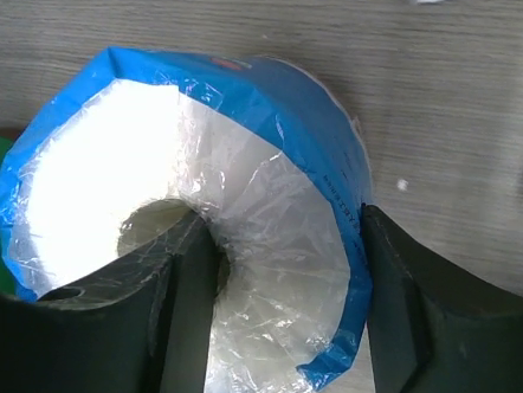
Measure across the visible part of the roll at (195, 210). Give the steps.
Physical size ≈ 10.2 cm
Edges: (55, 97), (360, 343)
Size in pixels = √((360 − 55)² + (343 − 97)²) = 392 px
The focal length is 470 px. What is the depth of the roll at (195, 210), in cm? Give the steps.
Distance = focal length × physical size ÷ size in pixels = 470 × 10.2 ÷ 392 = 12.2 cm
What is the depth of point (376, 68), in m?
0.210
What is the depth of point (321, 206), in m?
0.114
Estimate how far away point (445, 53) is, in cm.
20.2
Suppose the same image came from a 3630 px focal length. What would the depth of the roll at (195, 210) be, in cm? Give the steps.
Distance = focal length × physical size ÷ size in pixels = 3630 × 10.2 ÷ 392 = 94.5 cm
